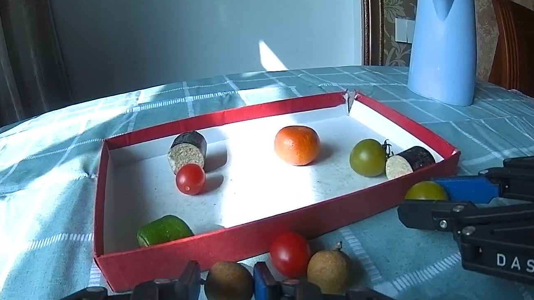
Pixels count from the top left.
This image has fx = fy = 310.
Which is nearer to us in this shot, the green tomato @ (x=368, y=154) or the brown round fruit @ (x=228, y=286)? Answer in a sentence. Of the green tomato @ (x=368, y=154) and the brown round fruit @ (x=228, y=286), nearest the camera position is the brown round fruit.
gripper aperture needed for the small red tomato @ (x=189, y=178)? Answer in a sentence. The breadth of the small red tomato @ (x=189, y=178) is about 2.5 centimeters.
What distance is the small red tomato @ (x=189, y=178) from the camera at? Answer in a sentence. From the viewpoint of this photo, the small red tomato @ (x=189, y=178) is 25.0 centimeters away.
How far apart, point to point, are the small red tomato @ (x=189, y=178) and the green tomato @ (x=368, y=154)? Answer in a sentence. Going straight from the small red tomato @ (x=189, y=178) to the green tomato @ (x=368, y=154) covers 15.6 centimeters.
